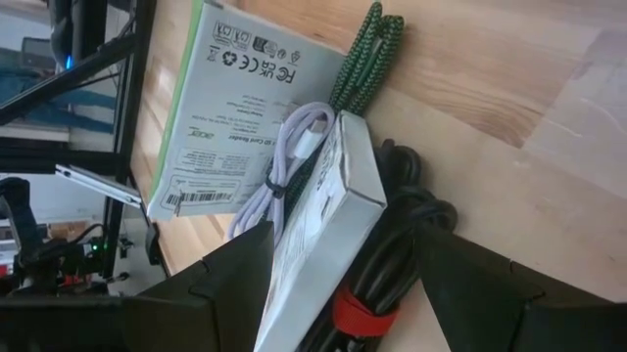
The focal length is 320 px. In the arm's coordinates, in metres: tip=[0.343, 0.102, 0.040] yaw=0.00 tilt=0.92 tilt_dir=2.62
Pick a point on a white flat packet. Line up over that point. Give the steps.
White flat packet: at (323, 230)
Where the gripper would land: (345, 232)
Error right in the image ≈ 0.000 m
Error up in the image ≈ 0.001 m
Image right, in the arm's axes = (cos(yaw), sin(yaw)) = (cos(0.00), sin(0.00)) = (1.000, 0.000)
Image up, in the arm's axes = (-sin(yaw), cos(yaw)) = (0.000, 1.000)
Move = error right × image right + error up × image up = 0.000 × (1.000, 0.000) + 0.001 × (0.000, 1.000) = (0.000, 0.001) m
Goal = tip + move = (0.343, 0.102) + (0.000, 0.001) = (0.343, 0.103) m
Distance to move = √(0.000² + 0.001²) = 0.001 m
Lined up before the move (within 0.02 m)? 0.001 < 0.02, so yes
